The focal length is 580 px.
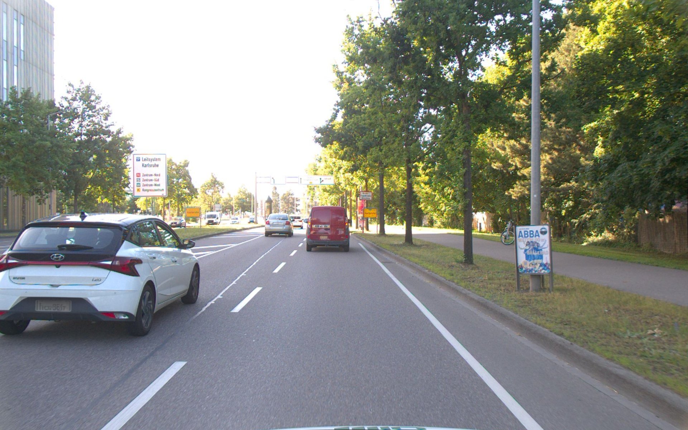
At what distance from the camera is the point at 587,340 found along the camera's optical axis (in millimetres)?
6355

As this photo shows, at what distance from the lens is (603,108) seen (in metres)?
17.4

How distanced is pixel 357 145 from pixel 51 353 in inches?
1216

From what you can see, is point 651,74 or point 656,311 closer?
point 656,311

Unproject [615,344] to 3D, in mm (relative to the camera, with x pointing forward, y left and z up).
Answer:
(6147, -2822, -1343)

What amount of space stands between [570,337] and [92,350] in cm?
527

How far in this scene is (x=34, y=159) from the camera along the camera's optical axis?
42.9m

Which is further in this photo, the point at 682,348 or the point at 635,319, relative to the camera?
the point at 635,319

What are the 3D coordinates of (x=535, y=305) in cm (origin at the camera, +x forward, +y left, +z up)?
(870, -279, -135)

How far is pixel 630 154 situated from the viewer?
1712cm

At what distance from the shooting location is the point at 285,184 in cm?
7959

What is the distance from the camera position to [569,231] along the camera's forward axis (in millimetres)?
38024

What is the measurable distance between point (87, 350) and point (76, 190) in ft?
171

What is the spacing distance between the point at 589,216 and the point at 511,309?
2647 centimetres

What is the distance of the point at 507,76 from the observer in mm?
15591

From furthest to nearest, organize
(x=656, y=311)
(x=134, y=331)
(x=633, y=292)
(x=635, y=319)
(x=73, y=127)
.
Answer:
(x=73, y=127) > (x=633, y=292) > (x=656, y=311) > (x=635, y=319) > (x=134, y=331)

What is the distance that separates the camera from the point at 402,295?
35.9 feet

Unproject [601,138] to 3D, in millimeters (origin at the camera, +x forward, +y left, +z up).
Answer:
(21462, -9322, 2587)

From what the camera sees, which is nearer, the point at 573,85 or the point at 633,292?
the point at 633,292

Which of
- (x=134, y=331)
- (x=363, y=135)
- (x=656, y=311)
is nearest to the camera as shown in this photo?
(x=134, y=331)

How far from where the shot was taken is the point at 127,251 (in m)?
6.61

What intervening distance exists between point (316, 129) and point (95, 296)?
29.8 meters

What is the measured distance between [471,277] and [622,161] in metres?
7.75
